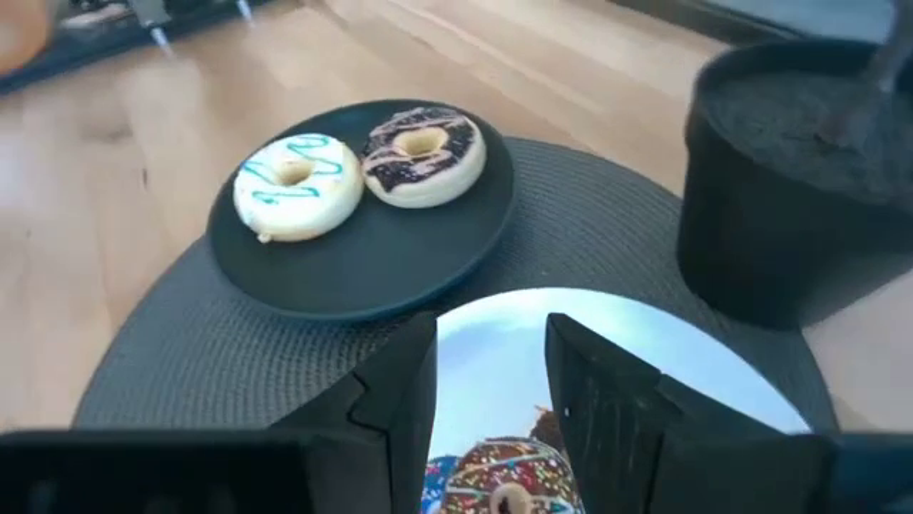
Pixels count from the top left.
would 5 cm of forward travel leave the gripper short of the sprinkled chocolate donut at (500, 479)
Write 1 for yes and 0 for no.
0
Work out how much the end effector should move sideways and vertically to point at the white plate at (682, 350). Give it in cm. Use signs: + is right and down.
(+9.4, +6.0)
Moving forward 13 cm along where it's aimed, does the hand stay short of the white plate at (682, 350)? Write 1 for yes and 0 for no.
0
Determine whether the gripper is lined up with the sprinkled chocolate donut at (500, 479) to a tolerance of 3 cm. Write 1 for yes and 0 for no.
0
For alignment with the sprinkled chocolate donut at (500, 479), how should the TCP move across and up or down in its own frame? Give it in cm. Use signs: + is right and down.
(+0.5, +7.4)
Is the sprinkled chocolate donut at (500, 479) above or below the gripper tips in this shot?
below
